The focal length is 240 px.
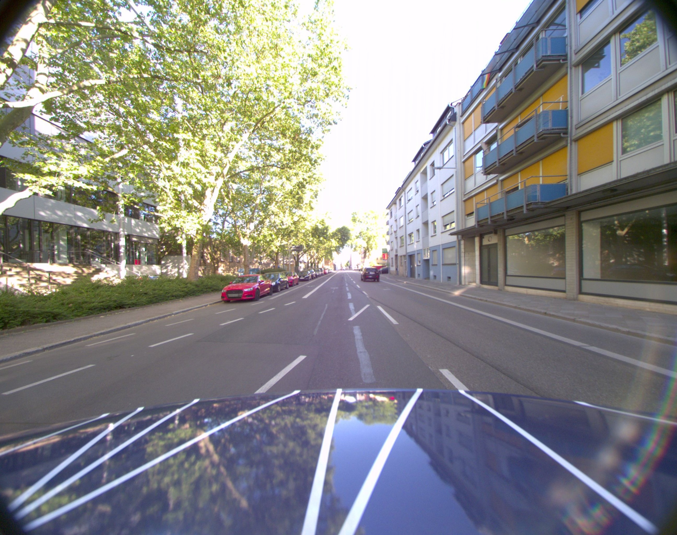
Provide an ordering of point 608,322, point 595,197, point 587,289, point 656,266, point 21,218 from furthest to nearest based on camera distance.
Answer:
point 21,218
point 656,266
point 587,289
point 595,197
point 608,322

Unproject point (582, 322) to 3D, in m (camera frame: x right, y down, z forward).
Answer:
(6.79, 1.46, 6.64)

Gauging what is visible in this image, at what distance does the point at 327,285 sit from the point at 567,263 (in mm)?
16720

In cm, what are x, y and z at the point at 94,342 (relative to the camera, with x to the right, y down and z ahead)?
(-650, 192, 629)

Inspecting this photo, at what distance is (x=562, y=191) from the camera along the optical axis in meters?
9.01

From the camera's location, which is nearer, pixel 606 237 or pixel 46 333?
pixel 46 333

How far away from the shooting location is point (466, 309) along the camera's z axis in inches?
373

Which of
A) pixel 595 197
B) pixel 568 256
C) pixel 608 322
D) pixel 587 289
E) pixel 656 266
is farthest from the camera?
pixel 656 266

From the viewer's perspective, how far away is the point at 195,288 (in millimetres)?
14205

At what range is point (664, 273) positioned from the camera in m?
12.7

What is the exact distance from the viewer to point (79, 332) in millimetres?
6841

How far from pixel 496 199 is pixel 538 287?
5.50 meters

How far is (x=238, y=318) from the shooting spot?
8.64 metres

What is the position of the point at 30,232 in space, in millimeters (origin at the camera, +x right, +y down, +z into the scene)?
(-22280, -2729, 17149)

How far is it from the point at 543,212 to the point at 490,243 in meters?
5.04

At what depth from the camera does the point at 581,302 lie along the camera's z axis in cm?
876

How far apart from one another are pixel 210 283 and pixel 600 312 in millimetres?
18770

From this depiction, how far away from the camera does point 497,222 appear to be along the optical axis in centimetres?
1124

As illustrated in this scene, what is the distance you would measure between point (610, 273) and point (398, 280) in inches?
675

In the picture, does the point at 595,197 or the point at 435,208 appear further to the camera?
the point at 435,208

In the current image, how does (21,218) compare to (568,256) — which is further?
(21,218)

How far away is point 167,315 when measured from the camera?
9325mm

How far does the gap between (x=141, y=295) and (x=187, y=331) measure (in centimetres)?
578
